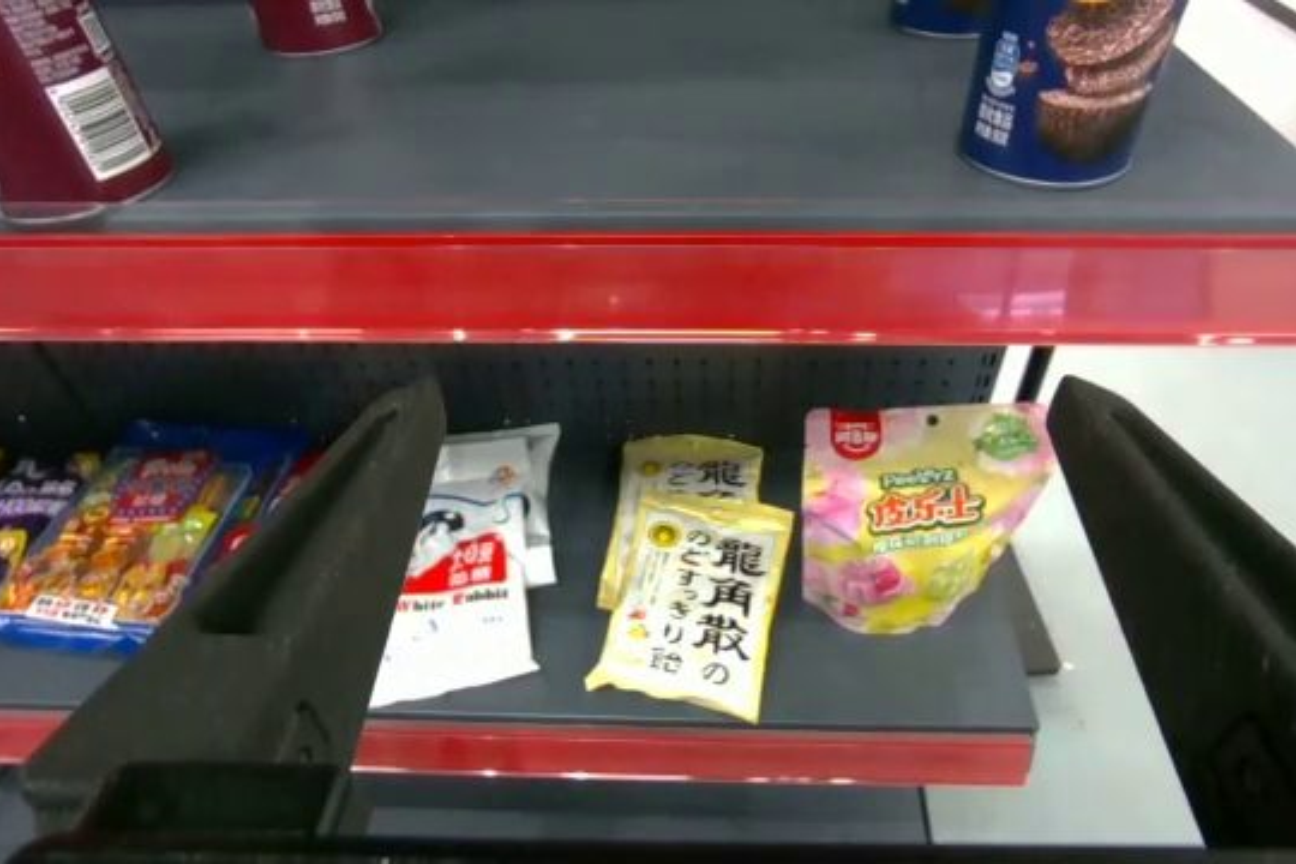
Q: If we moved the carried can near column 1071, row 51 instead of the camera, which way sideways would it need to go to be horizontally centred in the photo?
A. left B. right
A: A. left
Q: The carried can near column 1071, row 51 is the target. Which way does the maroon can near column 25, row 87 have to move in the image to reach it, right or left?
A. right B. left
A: A. right
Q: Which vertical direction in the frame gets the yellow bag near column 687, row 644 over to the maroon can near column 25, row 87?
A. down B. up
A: B. up
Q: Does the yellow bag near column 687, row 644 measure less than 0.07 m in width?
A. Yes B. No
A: B. No
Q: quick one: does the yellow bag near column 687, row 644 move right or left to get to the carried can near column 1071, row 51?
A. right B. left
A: A. right
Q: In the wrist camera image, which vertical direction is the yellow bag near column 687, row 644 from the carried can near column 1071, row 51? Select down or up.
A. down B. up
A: A. down
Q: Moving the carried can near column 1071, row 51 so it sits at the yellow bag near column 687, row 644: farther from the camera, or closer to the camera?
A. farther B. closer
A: A. farther
